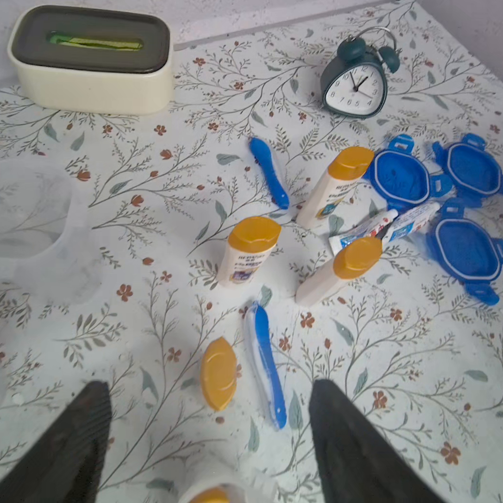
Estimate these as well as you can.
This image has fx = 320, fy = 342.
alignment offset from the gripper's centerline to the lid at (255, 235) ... right 30mm, down 45mm
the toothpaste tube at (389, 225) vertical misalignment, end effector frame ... down 106mm
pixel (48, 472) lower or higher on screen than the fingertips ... lower
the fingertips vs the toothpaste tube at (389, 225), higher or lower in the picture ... lower
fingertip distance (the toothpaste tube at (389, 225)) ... 377mm
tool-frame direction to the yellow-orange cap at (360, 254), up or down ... down
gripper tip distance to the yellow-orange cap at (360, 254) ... 202mm
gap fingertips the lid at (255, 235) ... 172mm
